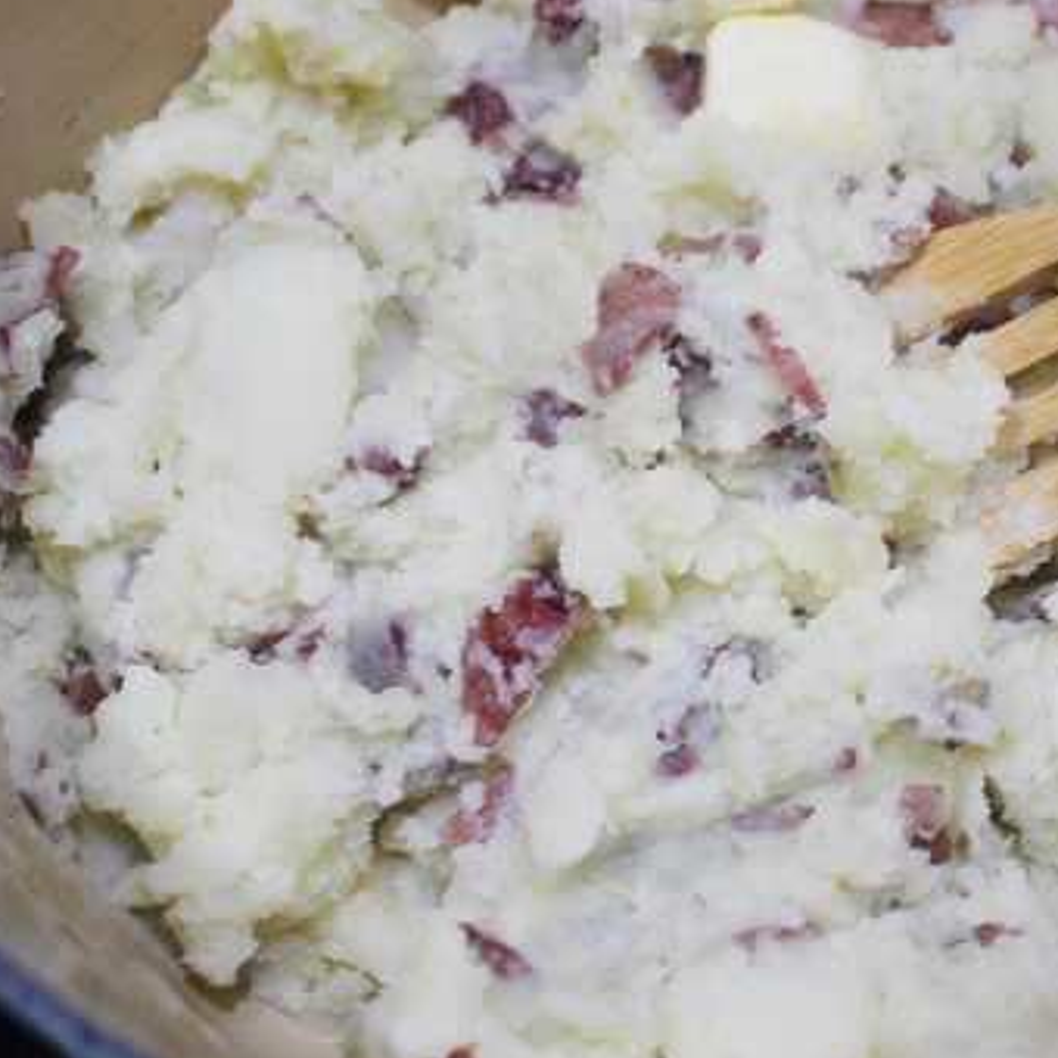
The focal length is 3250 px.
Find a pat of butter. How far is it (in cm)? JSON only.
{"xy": [798, 88], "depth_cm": 47.0}
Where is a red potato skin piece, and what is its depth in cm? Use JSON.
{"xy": [630, 322], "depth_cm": 44.6}
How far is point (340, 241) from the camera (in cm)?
45.9
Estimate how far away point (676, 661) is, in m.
0.432
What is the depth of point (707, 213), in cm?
46.8
